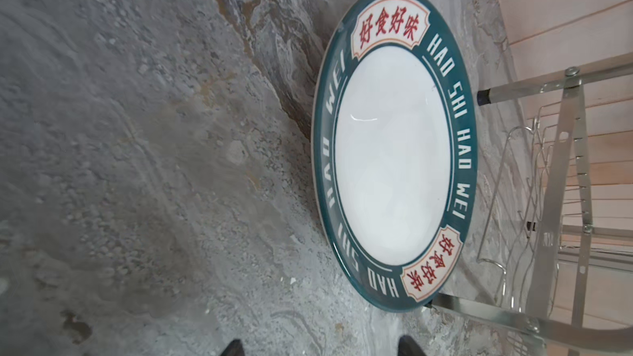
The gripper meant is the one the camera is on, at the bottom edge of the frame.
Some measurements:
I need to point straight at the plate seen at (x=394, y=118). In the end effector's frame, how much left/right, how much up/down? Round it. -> right by 5 centimetres; up by 5 centimetres
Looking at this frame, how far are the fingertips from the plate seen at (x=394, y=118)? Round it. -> approx 16 centimetres
